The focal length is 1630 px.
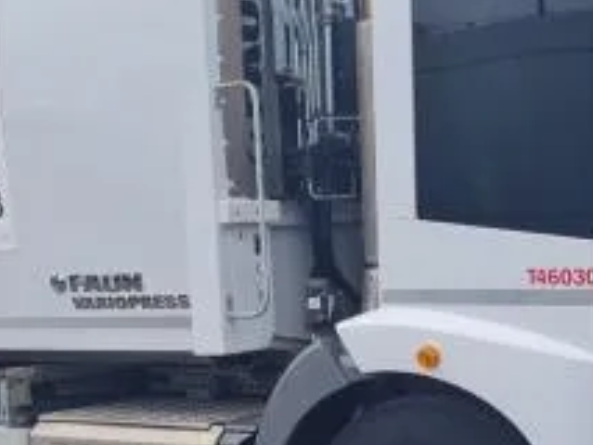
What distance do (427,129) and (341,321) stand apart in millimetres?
938

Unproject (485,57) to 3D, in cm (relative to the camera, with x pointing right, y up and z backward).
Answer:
(62, 54, -539)

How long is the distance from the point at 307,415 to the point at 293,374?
16 cm

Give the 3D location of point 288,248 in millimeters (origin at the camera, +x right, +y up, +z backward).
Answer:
(-32, -102, -6219)

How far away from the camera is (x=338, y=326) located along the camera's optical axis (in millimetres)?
5661

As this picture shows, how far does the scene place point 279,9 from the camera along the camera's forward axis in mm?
6198

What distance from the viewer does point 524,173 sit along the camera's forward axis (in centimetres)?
528

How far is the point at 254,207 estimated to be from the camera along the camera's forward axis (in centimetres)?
601

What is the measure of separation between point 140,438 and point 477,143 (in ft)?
6.02

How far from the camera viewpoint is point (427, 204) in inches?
216

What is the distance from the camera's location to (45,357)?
6.86 metres

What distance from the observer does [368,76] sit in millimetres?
5938

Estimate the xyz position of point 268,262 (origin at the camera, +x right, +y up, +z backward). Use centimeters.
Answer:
(-10, -15, -610)

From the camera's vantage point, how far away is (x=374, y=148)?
5.71 metres

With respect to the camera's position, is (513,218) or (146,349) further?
(146,349)

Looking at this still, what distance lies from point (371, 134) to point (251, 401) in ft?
4.29

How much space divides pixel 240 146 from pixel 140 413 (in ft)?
4.05

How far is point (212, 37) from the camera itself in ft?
19.5

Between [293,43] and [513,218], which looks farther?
[293,43]

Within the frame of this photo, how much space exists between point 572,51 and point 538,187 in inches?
17.5
